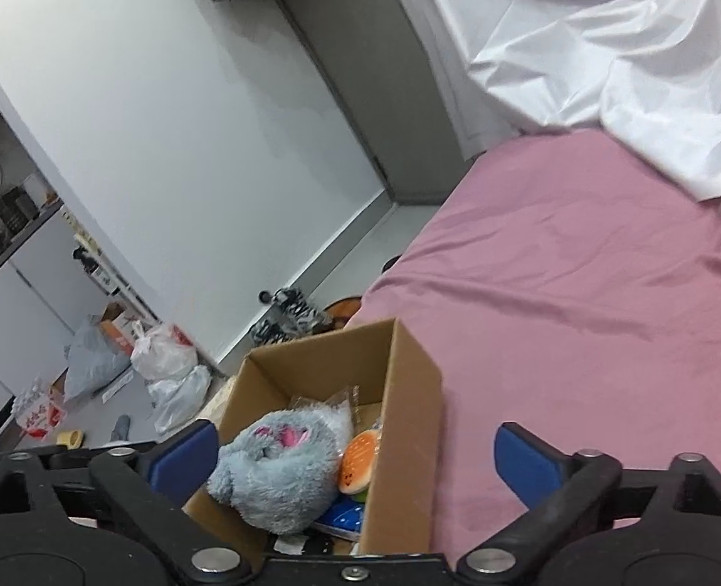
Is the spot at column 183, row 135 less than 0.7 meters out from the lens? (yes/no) no
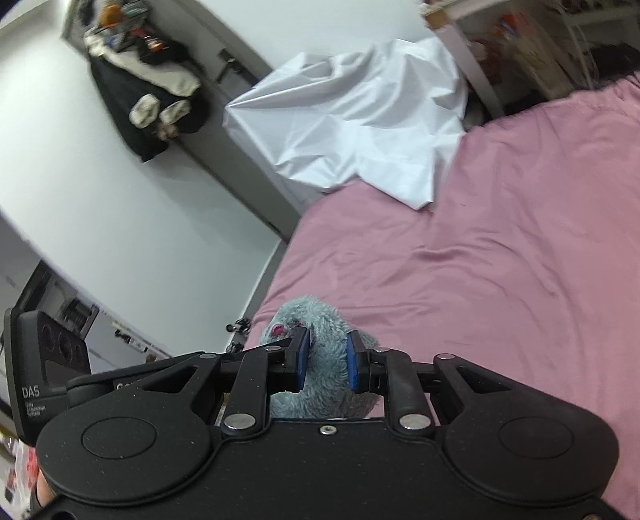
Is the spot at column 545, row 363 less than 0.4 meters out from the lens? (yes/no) yes
